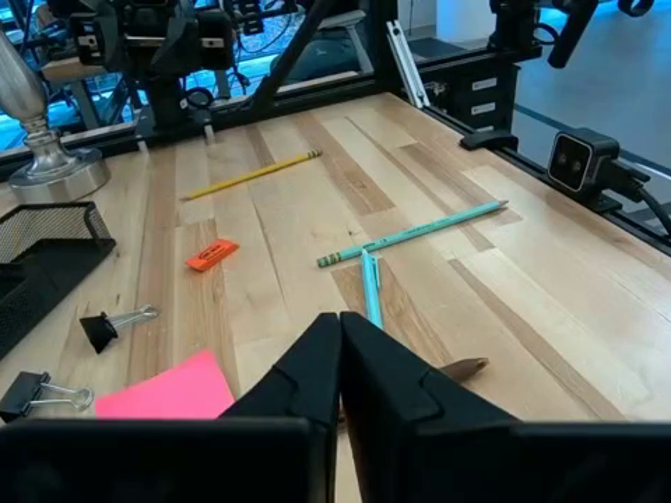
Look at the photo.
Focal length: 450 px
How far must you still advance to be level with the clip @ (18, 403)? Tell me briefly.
Looks like 14.7 cm.

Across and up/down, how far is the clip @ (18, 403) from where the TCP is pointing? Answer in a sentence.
Move 19.5 cm left and 13.6 cm down.

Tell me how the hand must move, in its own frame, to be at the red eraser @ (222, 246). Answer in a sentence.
You'd move 8.4 cm left, 8.3 cm down and 30.9 cm forward.

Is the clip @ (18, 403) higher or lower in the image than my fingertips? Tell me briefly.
In the image, the clip @ (18, 403) appears lower than the fingertips.

